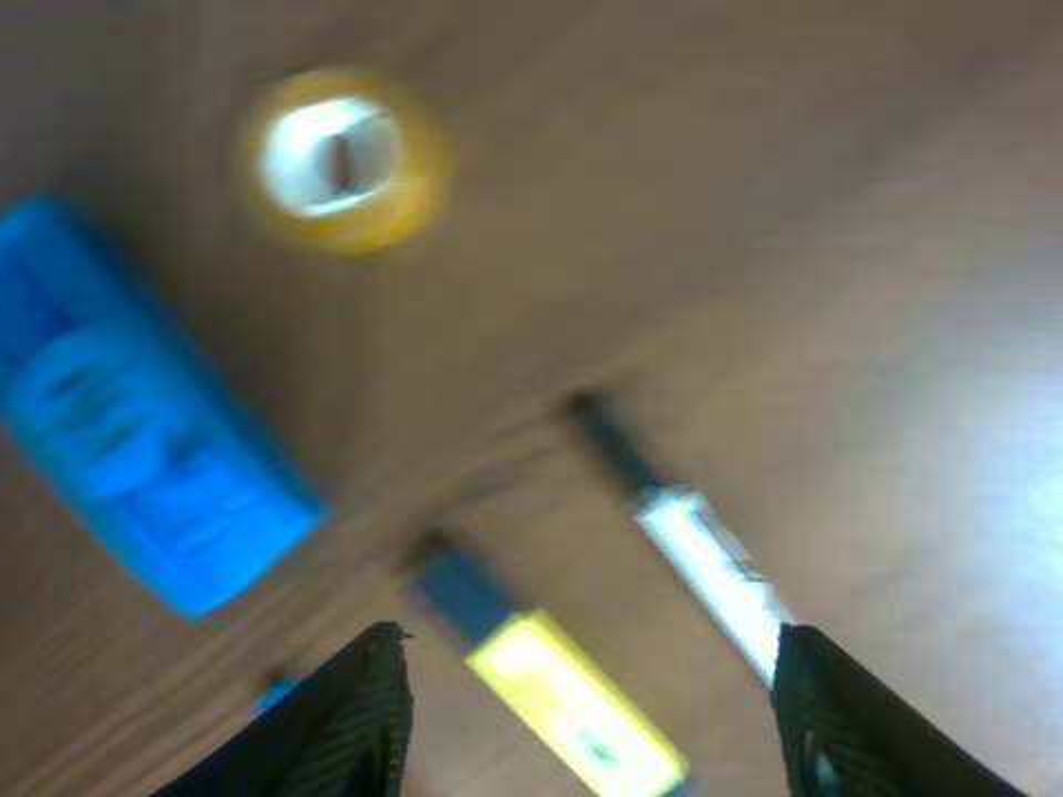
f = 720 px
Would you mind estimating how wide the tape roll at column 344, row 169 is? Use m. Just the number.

0.074

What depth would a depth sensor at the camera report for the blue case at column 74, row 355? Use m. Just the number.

0.232

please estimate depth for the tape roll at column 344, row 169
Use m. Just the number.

0.243

